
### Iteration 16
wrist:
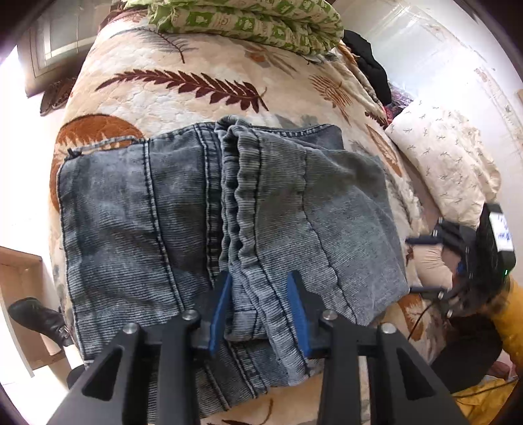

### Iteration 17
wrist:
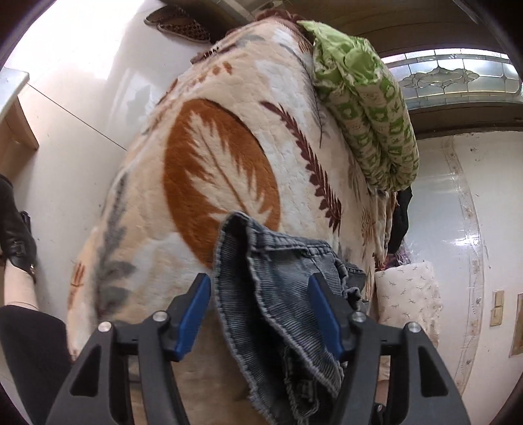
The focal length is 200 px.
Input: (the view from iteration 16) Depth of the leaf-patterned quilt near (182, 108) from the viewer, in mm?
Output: 177 mm.

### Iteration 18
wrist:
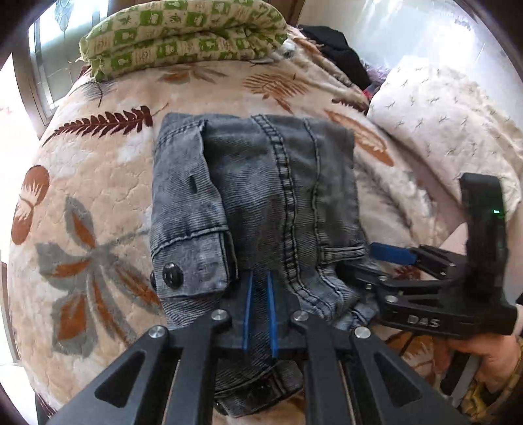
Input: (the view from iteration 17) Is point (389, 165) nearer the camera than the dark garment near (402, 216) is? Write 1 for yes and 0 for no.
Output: 1
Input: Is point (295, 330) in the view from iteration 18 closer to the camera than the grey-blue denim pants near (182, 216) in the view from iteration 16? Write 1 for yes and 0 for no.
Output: 1
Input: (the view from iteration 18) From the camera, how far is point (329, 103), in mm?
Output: 345 mm.
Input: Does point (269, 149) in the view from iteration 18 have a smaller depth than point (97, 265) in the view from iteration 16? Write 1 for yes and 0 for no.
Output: 0
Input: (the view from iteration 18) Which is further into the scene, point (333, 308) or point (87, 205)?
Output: Point (87, 205).
